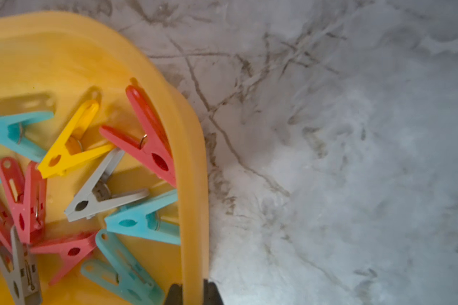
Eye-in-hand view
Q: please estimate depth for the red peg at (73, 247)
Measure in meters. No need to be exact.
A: I'd say 0.15 meters.
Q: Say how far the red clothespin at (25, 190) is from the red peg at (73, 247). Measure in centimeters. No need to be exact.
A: That's roughly 4 centimeters.
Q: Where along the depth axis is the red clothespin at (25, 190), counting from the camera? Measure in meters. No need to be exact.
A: Close to 0.15 meters.
